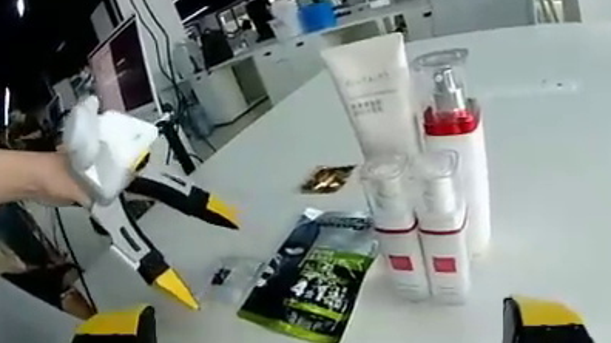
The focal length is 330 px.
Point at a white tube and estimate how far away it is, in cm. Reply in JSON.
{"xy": [369, 70], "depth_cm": 21.2}
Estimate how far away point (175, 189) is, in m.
0.304
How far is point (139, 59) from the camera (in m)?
0.584
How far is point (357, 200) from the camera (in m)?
0.381
